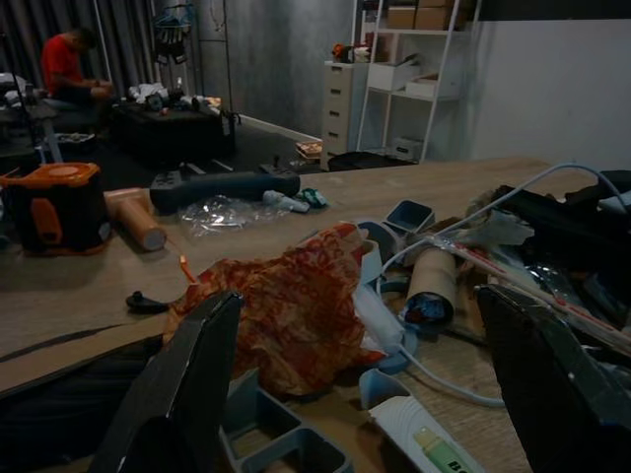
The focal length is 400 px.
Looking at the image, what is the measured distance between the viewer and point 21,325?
0.327 m

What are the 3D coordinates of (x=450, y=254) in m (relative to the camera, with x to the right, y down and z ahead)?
(0.127, 0.018, 0.390)

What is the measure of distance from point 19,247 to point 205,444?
463mm

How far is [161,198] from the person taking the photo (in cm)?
51.8

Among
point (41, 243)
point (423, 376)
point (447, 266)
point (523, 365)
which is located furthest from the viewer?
point (41, 243)

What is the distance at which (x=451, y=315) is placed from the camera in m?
0.317

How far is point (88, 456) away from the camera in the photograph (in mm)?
230

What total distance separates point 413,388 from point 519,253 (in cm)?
19.7

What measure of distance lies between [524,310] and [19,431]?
0.254m

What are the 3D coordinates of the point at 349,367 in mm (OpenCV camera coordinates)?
(22, 97, 296)

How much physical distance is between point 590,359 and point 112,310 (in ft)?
1.186

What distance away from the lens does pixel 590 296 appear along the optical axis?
0.368 metres

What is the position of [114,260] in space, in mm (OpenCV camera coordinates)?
(-216, 26, 424)

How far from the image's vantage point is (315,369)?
265mm

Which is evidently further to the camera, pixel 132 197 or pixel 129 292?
pixel 132 197

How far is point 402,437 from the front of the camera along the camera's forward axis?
0.218 metres

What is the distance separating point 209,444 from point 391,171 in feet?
2.268

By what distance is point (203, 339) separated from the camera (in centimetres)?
8.0

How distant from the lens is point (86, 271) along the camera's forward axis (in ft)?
1.319

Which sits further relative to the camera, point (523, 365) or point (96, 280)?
point (96, 280)

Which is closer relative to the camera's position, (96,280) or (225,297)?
(225,297)

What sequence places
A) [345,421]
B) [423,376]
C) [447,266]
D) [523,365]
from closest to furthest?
[523,365] → [345,421] → [423,376] → [447,266]

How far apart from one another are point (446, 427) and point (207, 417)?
0.226 metres
